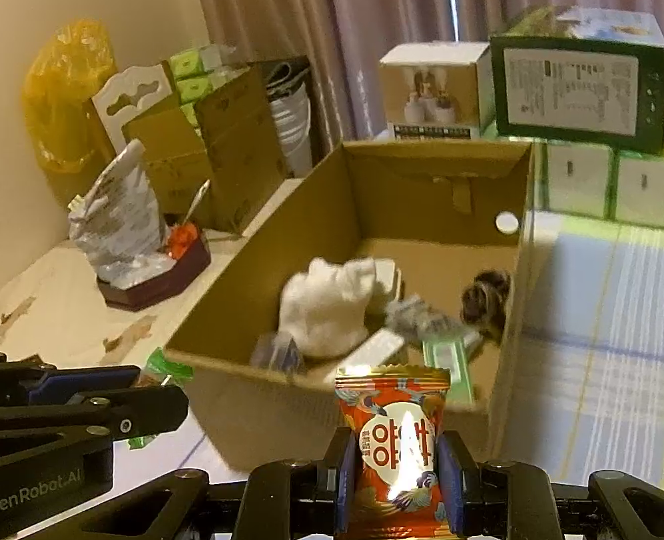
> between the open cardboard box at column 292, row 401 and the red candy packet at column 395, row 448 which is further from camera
open cardboard box
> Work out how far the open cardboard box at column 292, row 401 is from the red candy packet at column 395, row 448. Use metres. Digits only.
0.153
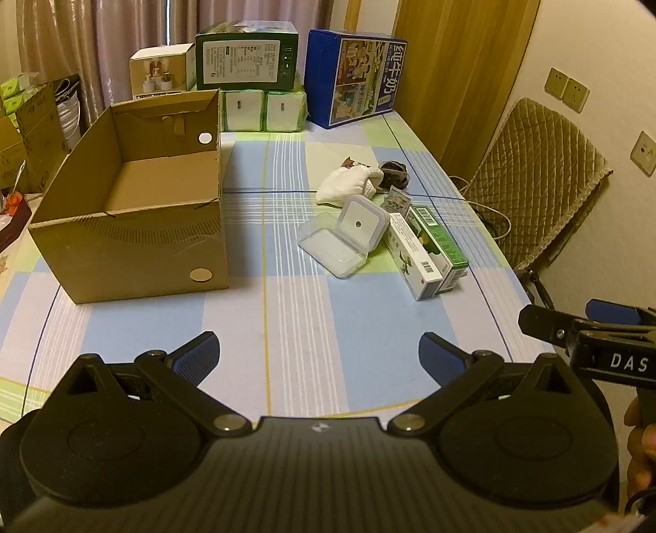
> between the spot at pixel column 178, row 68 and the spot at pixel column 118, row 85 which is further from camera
spot at pixel column 118, row 85
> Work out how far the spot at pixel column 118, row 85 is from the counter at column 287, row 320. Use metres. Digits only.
1.706
